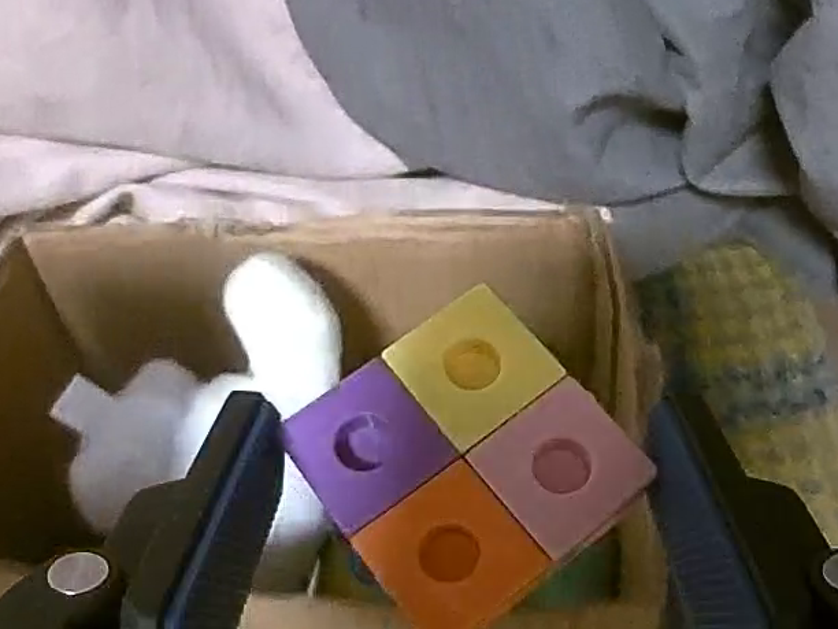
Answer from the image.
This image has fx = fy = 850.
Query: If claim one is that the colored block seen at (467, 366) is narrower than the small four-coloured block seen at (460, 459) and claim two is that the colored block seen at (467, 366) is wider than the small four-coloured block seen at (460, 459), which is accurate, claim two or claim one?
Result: Claim one
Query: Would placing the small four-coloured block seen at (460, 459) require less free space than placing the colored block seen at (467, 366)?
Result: No
